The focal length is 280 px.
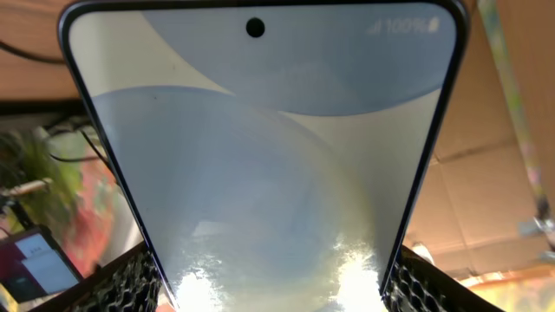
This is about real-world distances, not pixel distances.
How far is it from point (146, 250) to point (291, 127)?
0.059 metres

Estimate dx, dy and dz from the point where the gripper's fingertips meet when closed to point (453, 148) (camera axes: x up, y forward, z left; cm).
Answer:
(5.9, 79.4, -55.9)

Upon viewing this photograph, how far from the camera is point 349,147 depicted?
0.063 meters

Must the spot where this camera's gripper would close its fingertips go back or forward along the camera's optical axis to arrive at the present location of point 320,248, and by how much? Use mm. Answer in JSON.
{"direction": "back", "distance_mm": 17}

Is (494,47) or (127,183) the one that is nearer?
(127,183)

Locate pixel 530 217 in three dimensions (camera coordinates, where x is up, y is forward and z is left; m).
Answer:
(-0.192, 0.873, -0.788)

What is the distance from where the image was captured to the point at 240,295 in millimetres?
94

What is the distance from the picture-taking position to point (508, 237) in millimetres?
903

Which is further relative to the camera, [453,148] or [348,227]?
[453,148]

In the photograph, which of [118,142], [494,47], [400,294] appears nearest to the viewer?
[118,142]

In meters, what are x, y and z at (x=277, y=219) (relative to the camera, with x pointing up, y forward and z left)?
(-0.017, 0.074, 0.000)

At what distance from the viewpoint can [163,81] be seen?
5.4cm

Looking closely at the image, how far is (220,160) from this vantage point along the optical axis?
0.209ft

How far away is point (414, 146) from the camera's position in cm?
6.3

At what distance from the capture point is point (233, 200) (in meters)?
0.070

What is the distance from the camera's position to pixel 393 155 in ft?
0.209

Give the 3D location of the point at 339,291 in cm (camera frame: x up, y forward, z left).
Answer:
(-4.2, 8.7, -1.9)

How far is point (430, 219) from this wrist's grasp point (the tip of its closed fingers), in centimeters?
102.4

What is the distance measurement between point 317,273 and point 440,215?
1.029 metres

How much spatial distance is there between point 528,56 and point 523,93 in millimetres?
125

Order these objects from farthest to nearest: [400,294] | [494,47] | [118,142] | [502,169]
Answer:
[502,169] → [494,47] → [400,294] → [118,142]

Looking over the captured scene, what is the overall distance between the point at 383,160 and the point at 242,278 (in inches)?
2.19

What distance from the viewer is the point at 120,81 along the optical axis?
0.176 ft

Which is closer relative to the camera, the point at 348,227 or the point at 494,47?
the point at 348,227

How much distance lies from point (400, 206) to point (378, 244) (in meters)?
0.014

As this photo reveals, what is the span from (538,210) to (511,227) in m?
0.091

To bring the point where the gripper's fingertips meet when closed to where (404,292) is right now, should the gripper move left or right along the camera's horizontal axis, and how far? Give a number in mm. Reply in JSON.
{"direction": "right", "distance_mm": 38}
